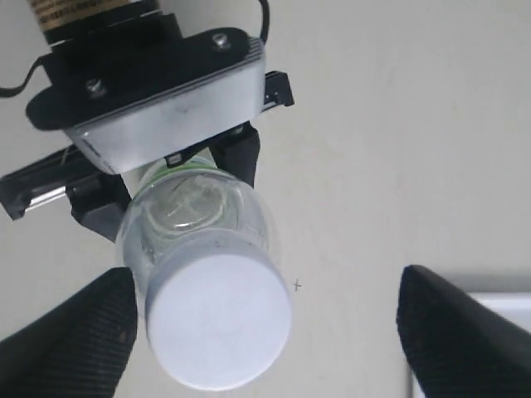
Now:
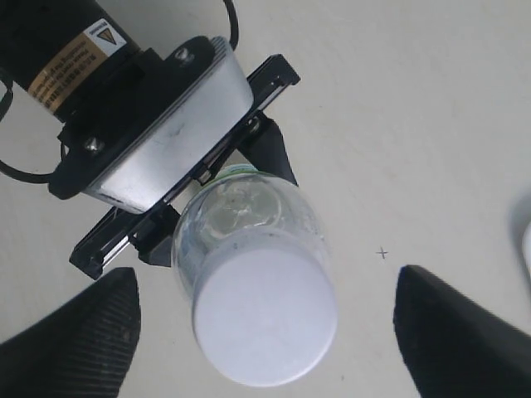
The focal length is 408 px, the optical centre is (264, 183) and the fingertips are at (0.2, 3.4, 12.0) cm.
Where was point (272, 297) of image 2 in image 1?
[234, 304]
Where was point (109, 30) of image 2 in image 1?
out of view
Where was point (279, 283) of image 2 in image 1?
[244, 292]
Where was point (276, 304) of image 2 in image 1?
[235, 312]
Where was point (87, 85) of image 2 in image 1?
[95, 20]
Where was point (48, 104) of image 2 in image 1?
[45, 19]
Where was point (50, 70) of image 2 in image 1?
out of view
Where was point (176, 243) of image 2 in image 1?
[129, 219]
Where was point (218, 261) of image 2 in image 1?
[191, 256]
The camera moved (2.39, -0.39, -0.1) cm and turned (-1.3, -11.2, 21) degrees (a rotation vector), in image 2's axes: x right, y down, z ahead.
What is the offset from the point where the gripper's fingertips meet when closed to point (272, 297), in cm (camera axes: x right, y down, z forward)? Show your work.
Match in image 1: (234, 304)
Lens distortion: small
With the camera's turn undone = (234, 304) rotated by (1.3, 11.2, -21) degrees = (357, 284)
Parallax in x = 357 - 272 = 85 px
Pixels from centre = 357 - 264 = 93 px
Depth = (focal length · move right - pixels from centre · move ahead) / parallax = (408 · 2.39 - 93 · (-0.1)) / 85 = (975.12 - (-9.3)) / 85 = 984.42 / 85 = 11.6 cm
Right of the camera = (x - centre x) · depth / focal length = (272 - 264) · 11.6 / 408 = 0.2 cm
Down from the camera = (y - centre y) · depth / focal length = (297 - 183) · 11.6 / 408 = 3.2 cm
From the fingertips = (right, down, depth) - fingertips = (0.2, 3.2, 11.6) - (0.2, 3.4, 12.0) = (0.0, -0.2, -0.4) cm
Between the fingers? yes
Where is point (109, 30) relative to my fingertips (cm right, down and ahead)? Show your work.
Match in image 1: out of view, so can't triangulate
Estimated depth ≈ 20.3 cm
Right of the camera = (x - centre x) · depth / focal length = (109 - 264) · 20.3 / 408 = -7.7 cm
Down from the camera = (y - centre y) · depth / focal length = (30 - 183) · 20.3 / 408 = -7.6 cm
From the fingertips = (right, down, depth) - fingertips = (-7.7, -7.6, 20.3) - (0.2, 3.4, 12.0) = (-7.9, -11.0, 8.3) cm
Between the fingers? no
